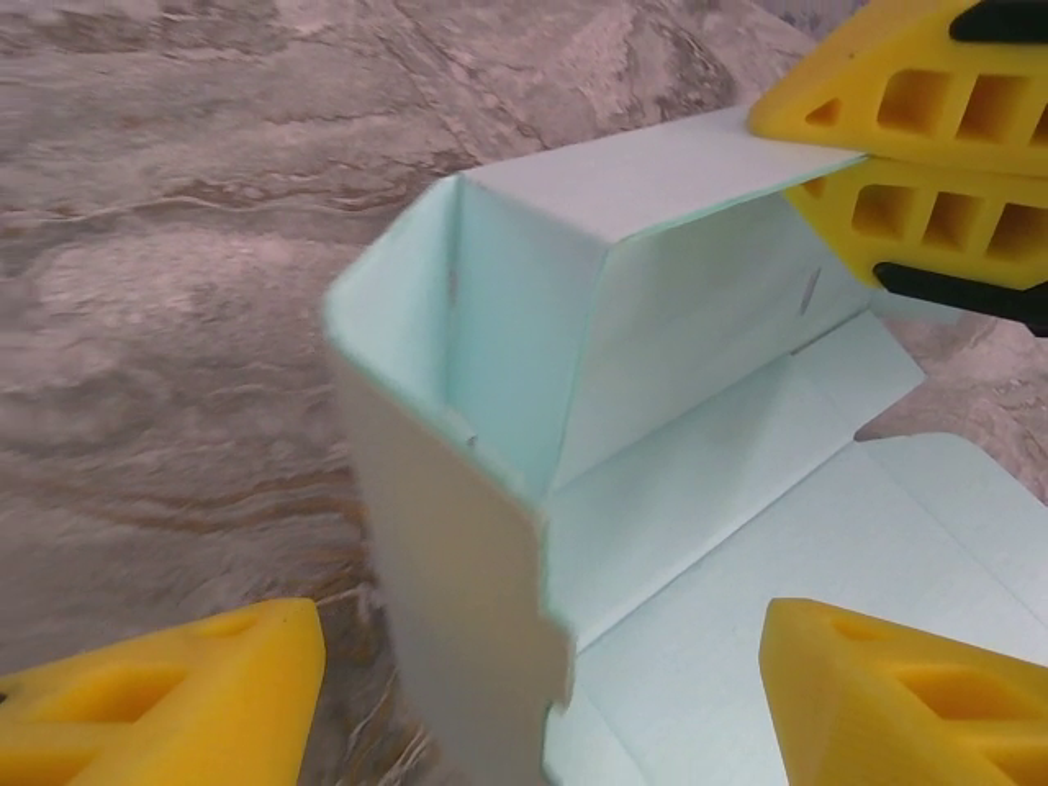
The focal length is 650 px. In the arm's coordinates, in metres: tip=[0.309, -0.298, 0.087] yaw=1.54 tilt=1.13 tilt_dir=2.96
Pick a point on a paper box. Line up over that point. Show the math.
Paper box: pixel (541, 328)
Where the gripper would land: (448, 727)
Gap right in the image ≈ -0.007 m, after correcting for the viewing angle (in raw pixels, the point is right of the landing spot)
Gap up in the image ≈ 0.041 m
Image right, in the arm's axes = (cos(yaw), sin(yaw)) = (cos(1.54), sin(1.54)) = (0.031, 1.000)
Image up, in the arm's axes = (-sin(yaw), cos(yaw)) = (-1.000, 0.031)
Move = gap right · image right + gap up · image up = -0.007 · (0.031, 1.000) + 0.041 · (-1.000, 0.031) = (-0.041, -0.006) m
New position = tip + move = (0.309, -0.298) + (-0.041, -0.006) = (0.268, -0.304) m
Distance to move = √((-0.041)² + (-0.006)²) = 0.041 m
Lined up before the move (within 0.02 m)? 0.041 ≥ 0.02, so no
